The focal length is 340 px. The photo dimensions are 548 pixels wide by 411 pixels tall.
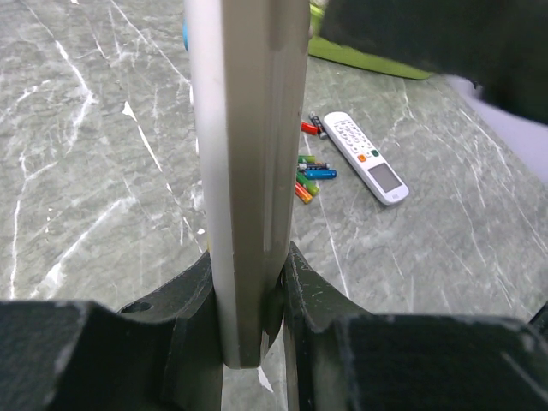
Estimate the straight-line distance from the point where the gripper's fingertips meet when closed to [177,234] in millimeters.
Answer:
180

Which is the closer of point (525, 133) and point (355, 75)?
point (355, 75)

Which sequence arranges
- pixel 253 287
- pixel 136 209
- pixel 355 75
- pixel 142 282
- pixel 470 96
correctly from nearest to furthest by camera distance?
1. pixel 253 287
2. pixel 142 282
3. pixel 136 209
4. pixel 355 75
5. pixel 470 96

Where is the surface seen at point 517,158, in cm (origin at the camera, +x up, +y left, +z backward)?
(8.8, -44.0, -59.6)

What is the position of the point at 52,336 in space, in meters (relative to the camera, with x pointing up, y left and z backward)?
(-0.013, 0.022, -0.033)

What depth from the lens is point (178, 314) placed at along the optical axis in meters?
0.070

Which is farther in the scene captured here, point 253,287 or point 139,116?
point 139,116

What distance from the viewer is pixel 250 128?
0.061m

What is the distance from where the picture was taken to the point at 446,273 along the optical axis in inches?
15.57

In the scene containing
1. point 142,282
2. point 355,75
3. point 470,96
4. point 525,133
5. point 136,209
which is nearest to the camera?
point 142,282

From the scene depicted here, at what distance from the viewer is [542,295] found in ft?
1.416

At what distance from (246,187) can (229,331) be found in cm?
5.0

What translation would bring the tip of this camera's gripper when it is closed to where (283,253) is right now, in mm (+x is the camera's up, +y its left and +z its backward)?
(3, -9, 44)

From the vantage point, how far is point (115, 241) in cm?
28.7

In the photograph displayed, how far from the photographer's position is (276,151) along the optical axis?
71 mm

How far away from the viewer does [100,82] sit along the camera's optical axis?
1.214 feet

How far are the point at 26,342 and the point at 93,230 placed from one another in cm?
28.4

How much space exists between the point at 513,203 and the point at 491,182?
0.044 metres

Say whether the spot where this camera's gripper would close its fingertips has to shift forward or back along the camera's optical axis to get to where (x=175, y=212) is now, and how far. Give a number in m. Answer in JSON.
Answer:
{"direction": "forward", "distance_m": 0.170}

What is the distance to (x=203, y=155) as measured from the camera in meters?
0.065

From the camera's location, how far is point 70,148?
1.041 ft

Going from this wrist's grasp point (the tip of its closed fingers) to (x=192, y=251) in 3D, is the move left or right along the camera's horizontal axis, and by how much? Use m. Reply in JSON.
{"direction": "left", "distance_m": 0.068}

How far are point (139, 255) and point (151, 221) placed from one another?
0.035 metres

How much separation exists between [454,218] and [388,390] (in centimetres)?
48.2

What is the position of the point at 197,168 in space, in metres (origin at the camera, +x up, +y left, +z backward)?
(0.042, 0.080, -0.354)

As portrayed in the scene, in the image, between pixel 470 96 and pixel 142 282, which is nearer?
pixel 142 282

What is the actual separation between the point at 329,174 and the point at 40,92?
321mm
